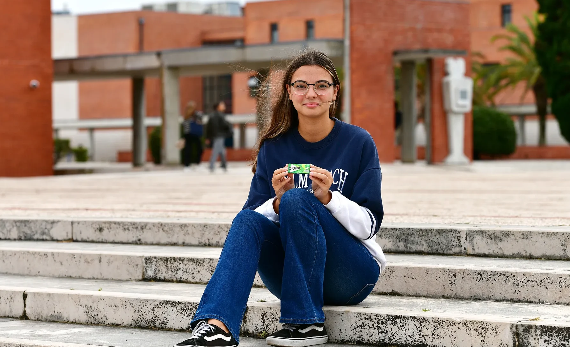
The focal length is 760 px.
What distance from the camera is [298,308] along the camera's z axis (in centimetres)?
345

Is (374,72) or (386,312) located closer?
(386,312)

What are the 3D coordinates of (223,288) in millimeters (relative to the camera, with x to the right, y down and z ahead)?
(-271, 510, 3367)

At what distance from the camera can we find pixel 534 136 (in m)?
36.1

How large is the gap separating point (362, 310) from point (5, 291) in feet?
7.31

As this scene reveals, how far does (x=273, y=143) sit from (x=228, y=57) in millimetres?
16175

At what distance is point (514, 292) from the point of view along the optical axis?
3.96 metres

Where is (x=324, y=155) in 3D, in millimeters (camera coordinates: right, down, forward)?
(196, -89, 3750)

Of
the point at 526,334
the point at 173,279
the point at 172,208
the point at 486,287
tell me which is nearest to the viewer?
the point at 526,334

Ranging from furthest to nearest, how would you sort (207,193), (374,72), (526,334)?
(374,72)
(207,193)
(526,334)

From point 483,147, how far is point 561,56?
4892 millimetres

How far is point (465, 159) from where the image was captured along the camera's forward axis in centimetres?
2067

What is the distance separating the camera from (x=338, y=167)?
12.1ft

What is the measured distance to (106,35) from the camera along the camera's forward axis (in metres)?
44.4

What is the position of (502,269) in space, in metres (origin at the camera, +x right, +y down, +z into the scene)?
(1.14, 0.50, 4.01)

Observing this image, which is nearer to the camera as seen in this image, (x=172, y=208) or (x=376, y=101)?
(x=172, y=208)

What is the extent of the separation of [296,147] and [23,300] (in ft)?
6.51

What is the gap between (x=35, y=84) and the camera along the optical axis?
1647 centimetres

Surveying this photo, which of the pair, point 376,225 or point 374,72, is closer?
point 376,225

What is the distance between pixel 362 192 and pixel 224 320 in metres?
0.88

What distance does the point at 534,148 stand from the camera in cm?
2914

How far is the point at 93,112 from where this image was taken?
4446 cm

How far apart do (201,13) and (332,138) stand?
187 feet
